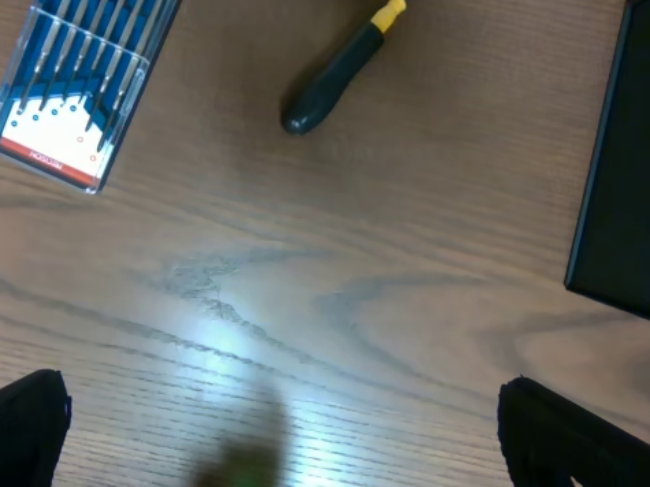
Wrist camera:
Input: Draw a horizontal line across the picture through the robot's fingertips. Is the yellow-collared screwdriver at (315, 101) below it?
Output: no
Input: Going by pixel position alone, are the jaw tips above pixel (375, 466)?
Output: yes
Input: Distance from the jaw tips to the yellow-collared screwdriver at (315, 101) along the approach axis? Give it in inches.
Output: around 7.5in
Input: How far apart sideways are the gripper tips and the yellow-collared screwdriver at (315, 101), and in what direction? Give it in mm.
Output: right: 17mm
